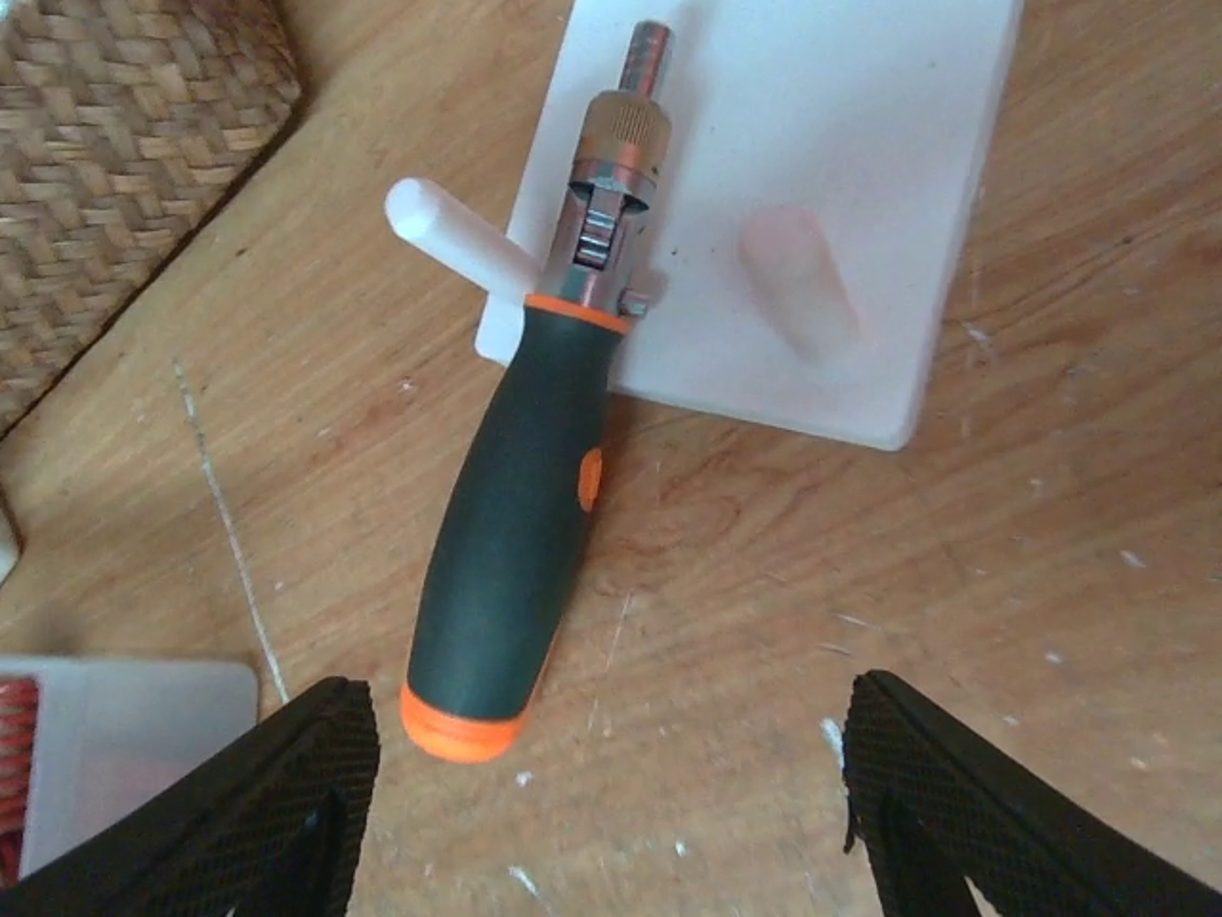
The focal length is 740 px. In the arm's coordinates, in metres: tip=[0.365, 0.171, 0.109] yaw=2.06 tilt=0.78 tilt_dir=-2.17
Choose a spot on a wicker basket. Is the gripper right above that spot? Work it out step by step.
Wicker basket: at (138, 104)
Going straight down, the gripper lands at: (784, 662)
Error right in the image ~ -0.185 m
Error up in the image ~ 0.174 m
Image right, in the arm's axes = (cos(yaw), sin(yaw)) = (cos(2.06), sin(2.06)) = (-0.470, 0.883)
Image up, in the arm's axes = (-sin(yaw), cos(yaw)) = (-0.883, -0.470)
Move = error right * image right + error up * image up = -0.185 * (-0.470, 0.883) + 0.174 * (-0.883, -0.470) = (-0.067, -0.245) m
Goal = tip + move = (0.365, 0.171) + (-0.067, -0.245) = (0.298, -0.074) m
Length of the move = sqrt((-0.067)**2 + (-0.245)**2) = 0.254 m
Lined up (within 0.02 m)? 0.254 >= 0.02, so no
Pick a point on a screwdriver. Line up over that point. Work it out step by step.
Screwdriver: at (516, 526)
Going straight down, the gripper lands at: (784, 662)
Error right in the image ~ -0.053 m
Error up in the image ~ 0.033 m
Image right, in the arm's axes = (cos(yaw), sin(yaw)) = (cos(2.06), sin(2.06)) = (-0.470, 0.883)
Image up, in the arm's axes = (-sin(yaw), cos(yaw)) = (-0.883, -0.470)
Move = error right * image right + error up * image up = -0.053 * (-0.470, 0.883) + 0.033 * (-0.883, -0.470) = (-0.004, -0.062) m
Goal = tip + move = (0.365, 0.171) + (-0.004, -0.062) = (0.361, 0.109) m
Length of the move = sqrt((-0.004)**2 + (-0.062)**2) = 0.062 m
Already lined up (within 0.02 m)? 0.062 >= 0.02, so no
